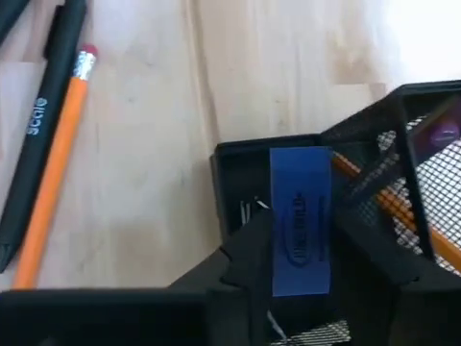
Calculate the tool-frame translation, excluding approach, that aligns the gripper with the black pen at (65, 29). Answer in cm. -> 11.7 cm to the left, 6.8 cm up.
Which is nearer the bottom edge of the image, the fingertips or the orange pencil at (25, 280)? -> The orange pencil at (25, 280).
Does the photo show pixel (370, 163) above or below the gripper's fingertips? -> Above.
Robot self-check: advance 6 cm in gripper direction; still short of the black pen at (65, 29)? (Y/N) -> Y.
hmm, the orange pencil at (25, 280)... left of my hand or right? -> Left.
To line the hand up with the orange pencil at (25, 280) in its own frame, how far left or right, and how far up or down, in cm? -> 12.6 cm to the left, 4.0 cm down.
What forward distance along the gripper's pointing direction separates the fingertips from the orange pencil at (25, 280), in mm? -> 20 mm.
